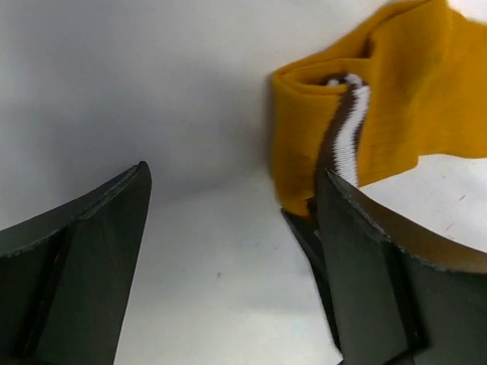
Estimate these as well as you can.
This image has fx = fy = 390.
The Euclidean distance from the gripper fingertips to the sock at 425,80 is 11 cm.
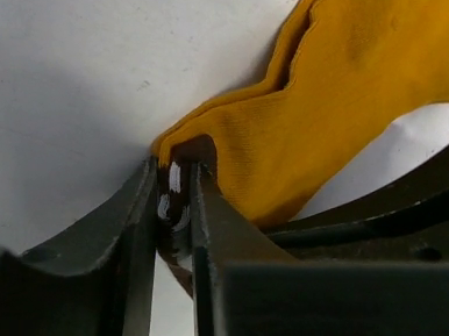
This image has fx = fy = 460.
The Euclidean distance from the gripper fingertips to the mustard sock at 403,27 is 12 cm.
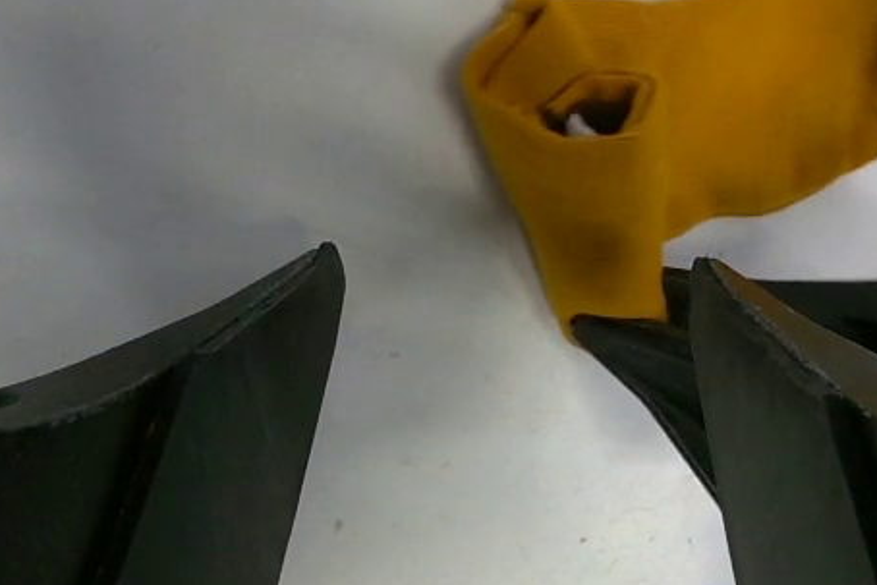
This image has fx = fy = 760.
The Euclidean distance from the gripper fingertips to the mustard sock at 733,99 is 12 cm.
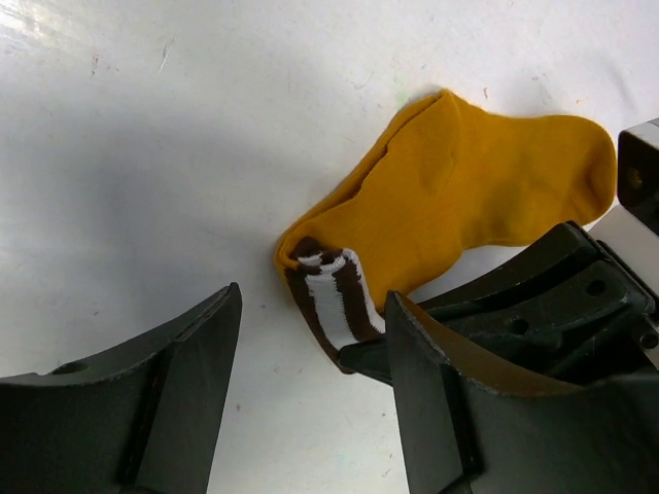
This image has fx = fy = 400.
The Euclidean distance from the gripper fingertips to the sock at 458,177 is 12 cm.
